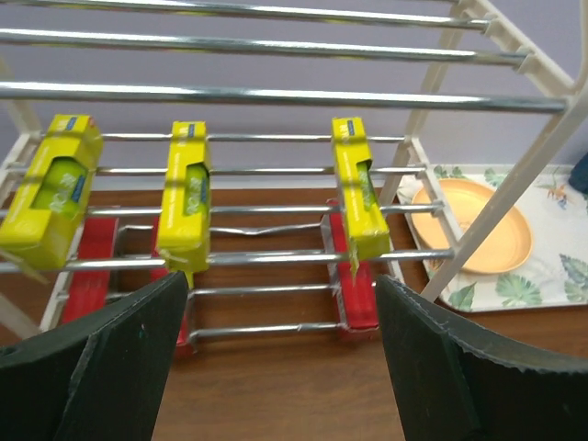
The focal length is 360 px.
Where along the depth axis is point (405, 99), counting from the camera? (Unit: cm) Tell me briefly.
About 20.4 centimetres.
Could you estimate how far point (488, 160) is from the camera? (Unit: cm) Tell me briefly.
71.3 centimetres.
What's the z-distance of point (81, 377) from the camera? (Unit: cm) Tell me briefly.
7.6 centimetres or so.
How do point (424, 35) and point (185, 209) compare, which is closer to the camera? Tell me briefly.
Point (185, 209), by the look of it.
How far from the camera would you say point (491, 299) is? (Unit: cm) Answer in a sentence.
The depth is 52.9 centimetres.
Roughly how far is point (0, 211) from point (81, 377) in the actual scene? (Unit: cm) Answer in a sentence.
It comes to 33.8 centimetres.
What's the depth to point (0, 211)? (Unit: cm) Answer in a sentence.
I'd say 32.3 centimetres.
